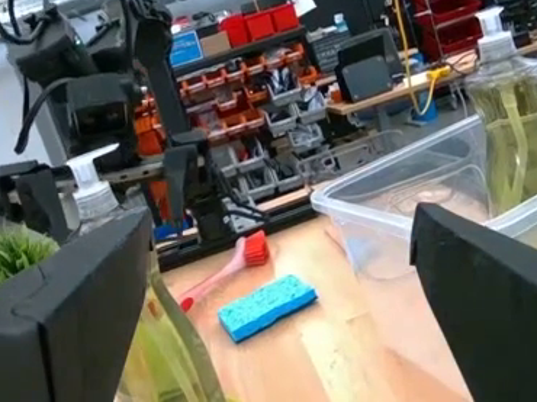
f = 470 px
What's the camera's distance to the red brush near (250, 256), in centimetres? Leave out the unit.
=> 66.9
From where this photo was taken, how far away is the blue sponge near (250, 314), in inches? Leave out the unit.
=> 20.2
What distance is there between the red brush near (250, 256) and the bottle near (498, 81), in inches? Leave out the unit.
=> 15.8
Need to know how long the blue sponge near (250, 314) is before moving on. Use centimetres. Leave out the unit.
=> 10.5
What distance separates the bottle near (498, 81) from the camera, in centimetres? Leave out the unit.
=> 39.2
